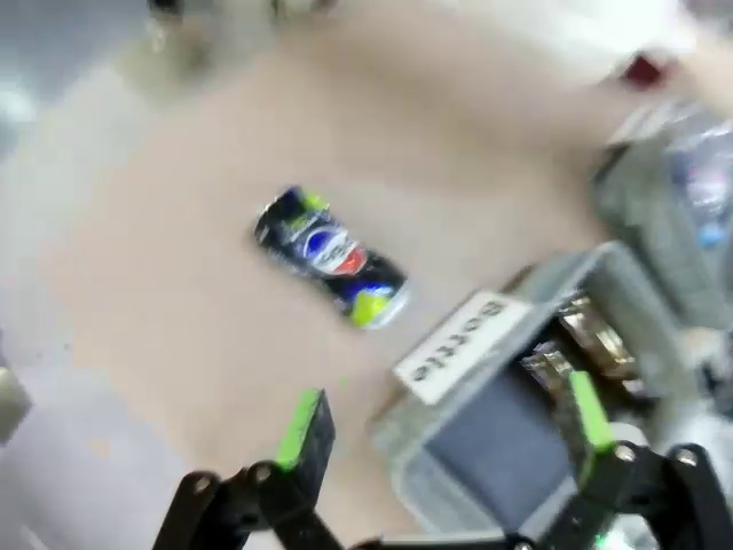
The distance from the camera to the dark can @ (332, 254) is 320 millimetres.
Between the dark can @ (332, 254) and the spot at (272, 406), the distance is 144 millimetres.
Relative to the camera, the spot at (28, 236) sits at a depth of 330 millimetres.
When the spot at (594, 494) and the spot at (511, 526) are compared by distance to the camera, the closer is the spot at (594, 494).
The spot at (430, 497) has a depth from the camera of 300 millimetres.
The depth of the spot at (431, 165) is 389 millimetres.
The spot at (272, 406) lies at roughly 347 millimetres from the camera.
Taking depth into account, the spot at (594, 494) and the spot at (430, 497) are 258 millimetres apart.
